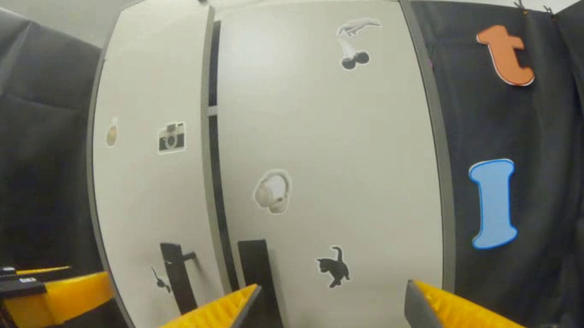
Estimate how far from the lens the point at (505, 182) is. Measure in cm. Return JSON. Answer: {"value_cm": 67.2}
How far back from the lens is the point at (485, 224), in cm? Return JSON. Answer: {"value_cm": 69.2}
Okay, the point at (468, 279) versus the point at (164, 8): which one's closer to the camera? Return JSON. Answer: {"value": "point at (164, 8)"}
